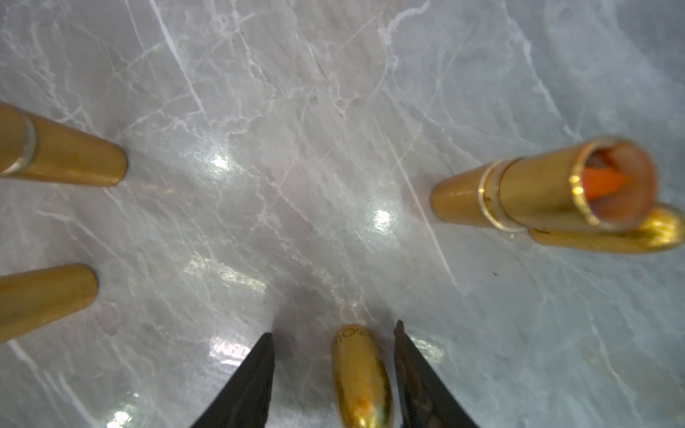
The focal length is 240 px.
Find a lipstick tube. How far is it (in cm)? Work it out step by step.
Position in the image: (514, 195)
Edge pixels: (542, 153), (543, 230)
Span in the image = sqrt((543 - 542)^2 + (230 - 153)^2) = 77 px
True span: about 1.7 cm
Distance = focal length * true span / span in the image = 240 * 1.7 / 77 = 5.3 cm
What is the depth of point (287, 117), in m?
0.101
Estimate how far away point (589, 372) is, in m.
0.102
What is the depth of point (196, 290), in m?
0.099
